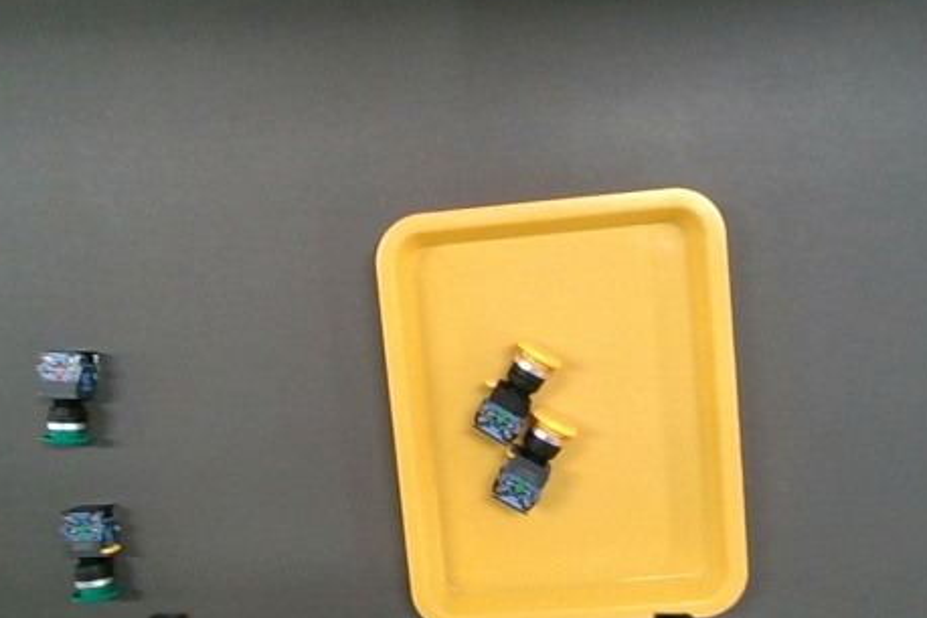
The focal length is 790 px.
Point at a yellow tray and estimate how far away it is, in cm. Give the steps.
Pixel: (612, 280)
Opposite edges: (393, 428), (736, 398)
Size in pixels = sqrt((736 - 393)^2 + (428 - 398)^2) = 344 px
Physical size ≈ 26.8 cm
Depth = focal length * physical size / size in pixels = 790 * 26.8 / 344 = 61.5 cm
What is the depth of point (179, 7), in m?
0.627
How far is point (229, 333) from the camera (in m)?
0.646
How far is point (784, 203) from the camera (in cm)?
60.3
